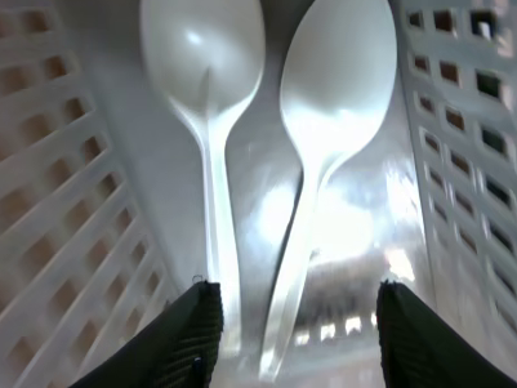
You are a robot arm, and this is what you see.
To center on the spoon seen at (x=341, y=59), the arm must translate right.
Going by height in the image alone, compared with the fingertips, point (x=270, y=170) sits higher.
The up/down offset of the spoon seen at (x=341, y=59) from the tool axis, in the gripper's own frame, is 4 cm up.
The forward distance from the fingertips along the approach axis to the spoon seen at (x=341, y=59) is 7 cm.
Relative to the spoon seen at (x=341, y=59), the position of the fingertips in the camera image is lower.
